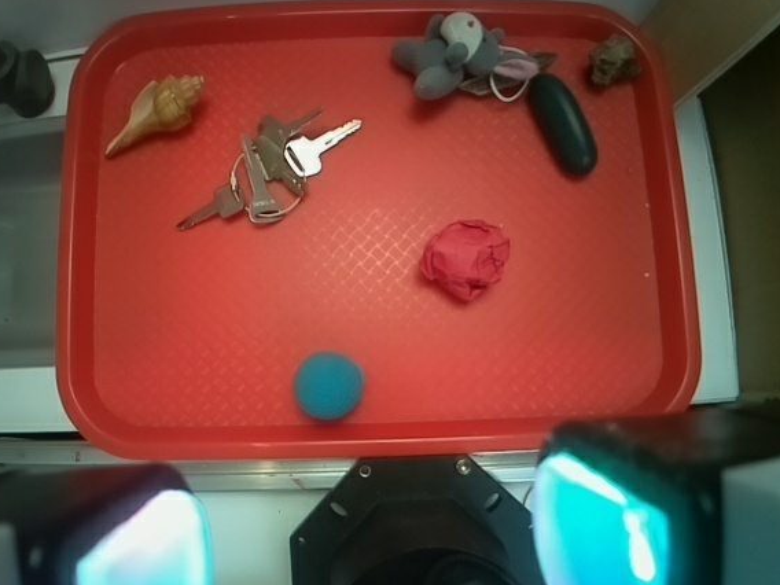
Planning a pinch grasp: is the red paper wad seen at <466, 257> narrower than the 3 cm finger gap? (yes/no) no
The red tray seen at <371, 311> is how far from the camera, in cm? 29.2
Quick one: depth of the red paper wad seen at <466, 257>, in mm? 255
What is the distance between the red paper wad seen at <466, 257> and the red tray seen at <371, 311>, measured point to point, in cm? 7.1
